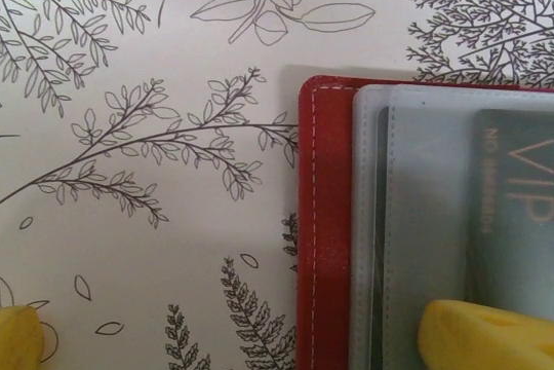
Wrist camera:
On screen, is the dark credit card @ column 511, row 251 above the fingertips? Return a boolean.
True
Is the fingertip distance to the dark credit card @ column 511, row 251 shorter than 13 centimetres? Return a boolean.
True
